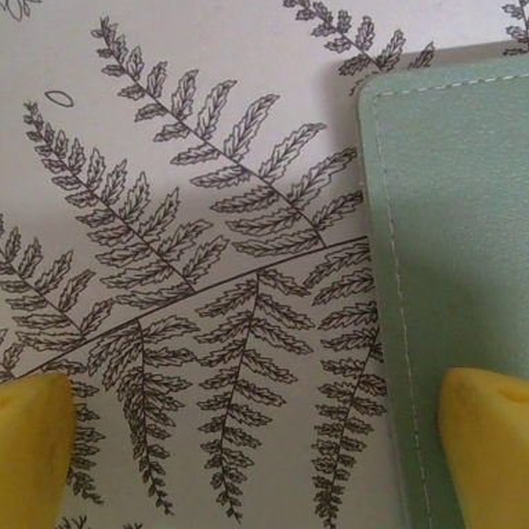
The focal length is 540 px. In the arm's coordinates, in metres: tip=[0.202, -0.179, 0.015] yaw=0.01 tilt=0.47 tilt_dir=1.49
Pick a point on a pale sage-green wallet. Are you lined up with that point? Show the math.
Pale sage-green wallet: at (526, 176)
Going straight down, the gripper lands at: (257, 388)
Error right in the image ≈ 0.047 m
Error up in the image ≈ 0.038 m
Image right, in the arm's axes = (cos(yaw), sin(yaw)) = (cos(0.01), sin(0.01)) = (1.000, 0.010)
Image up, in the arm's axes = (-sin(yaw), cos(yaw)) = (-0.010, 1.000)
Move = error right · image right + error up · image up = 0.047 · (1.000, 0.010) + 0.038 · (-0.010, 1.000) = (0.047, 0.038) m
Target = tip + move = (0.202, -0.179) + (0.047, 0.038) = (0.249, -0.141) m
Distance to move = √(0.047² + 0.038²) = 0.060 m
Lined up (within 0.02 m)? 0.060 ≥ 0.02, so no
